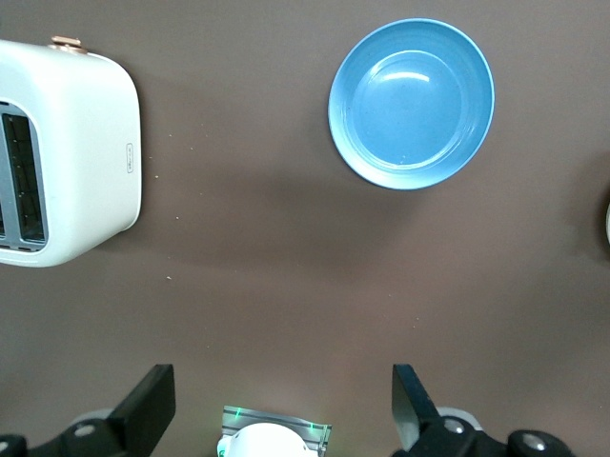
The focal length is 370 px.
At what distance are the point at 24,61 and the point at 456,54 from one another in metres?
0.445

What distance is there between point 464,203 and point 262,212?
0.282 metres

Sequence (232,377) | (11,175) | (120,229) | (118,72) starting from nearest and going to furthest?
(11,175)
(118,72)
(120,229)
(232,377)

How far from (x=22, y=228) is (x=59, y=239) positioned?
0.043 meters

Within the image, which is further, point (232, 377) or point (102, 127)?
point (232, 377)

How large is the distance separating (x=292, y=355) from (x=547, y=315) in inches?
15.86

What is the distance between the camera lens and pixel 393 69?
451mm

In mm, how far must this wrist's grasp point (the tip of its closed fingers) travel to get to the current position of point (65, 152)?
327

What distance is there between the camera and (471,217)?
0.514 meters

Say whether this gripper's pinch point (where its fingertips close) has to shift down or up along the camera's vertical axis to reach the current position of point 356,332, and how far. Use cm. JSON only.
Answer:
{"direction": "down", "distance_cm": 9.8}

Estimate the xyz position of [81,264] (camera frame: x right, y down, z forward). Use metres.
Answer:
(-0.355, 0.050, 0.573)

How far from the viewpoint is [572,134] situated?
0.469 m

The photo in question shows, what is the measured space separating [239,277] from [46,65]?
13.68 inches

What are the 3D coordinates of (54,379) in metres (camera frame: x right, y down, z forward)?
(-0.455, 0.264, 0.658)

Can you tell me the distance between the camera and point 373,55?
442mm

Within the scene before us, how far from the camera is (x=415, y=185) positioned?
476 mm

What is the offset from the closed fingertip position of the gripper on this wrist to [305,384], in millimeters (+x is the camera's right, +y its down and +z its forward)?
(6, 197, 465)

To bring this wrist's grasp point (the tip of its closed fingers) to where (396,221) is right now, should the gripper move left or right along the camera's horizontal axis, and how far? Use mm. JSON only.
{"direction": "right", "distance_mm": 134}

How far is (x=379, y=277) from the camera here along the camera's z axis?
553 millimetres

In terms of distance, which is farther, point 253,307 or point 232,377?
point 232,377

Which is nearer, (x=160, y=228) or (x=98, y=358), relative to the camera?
(x=160, y=228)

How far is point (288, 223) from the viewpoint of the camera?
532 mm

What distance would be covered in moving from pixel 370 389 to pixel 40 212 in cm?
53.9

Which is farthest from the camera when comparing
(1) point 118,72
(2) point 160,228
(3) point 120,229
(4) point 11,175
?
(2) point 160,228

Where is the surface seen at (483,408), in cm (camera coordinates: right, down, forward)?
(30.0, 30.2, 62.6)

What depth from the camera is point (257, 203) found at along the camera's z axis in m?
0.524

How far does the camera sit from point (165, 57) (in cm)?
46.5
